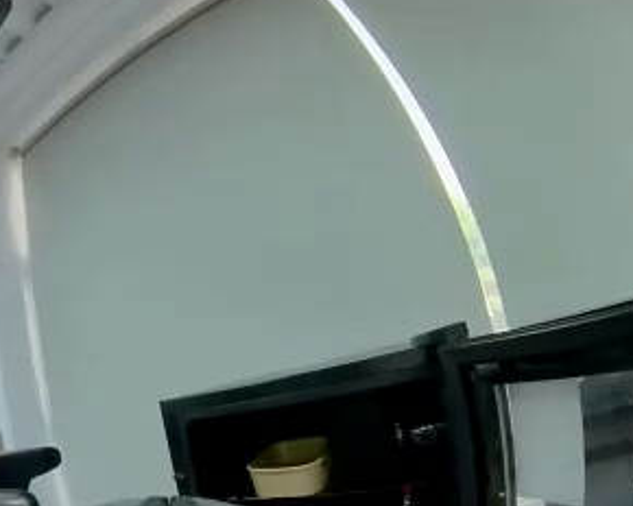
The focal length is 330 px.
From where the camera stands, is the surface at (435, 193) or the container at (291, 470) closer?

the container at (291, 470)

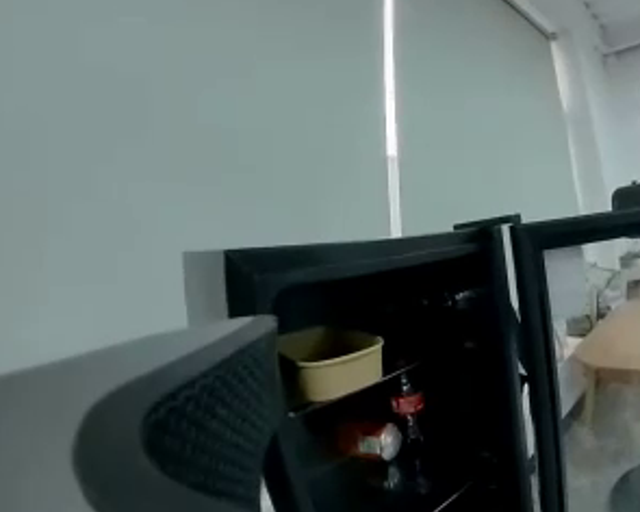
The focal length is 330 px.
From where the camera stands, is the cola bottle at (404, 408) or the surface at (599, 315) closer?

the surface at (599, 315)

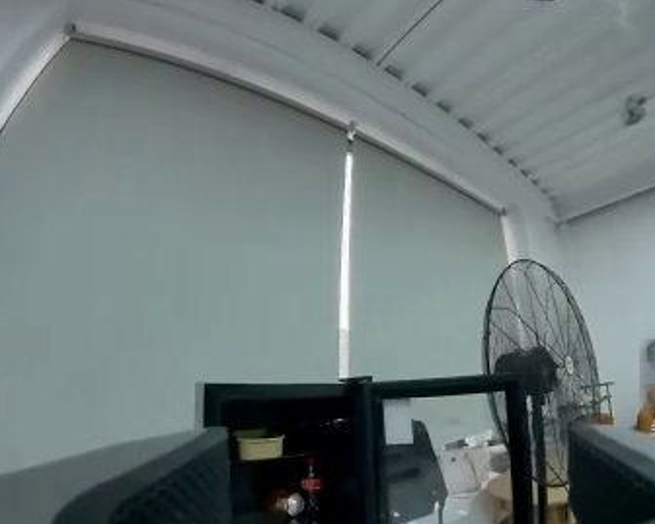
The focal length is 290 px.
From where the camera stands, is the container at (258, 445) or the surface at (383, 28) closer?

the container at (258, 445)

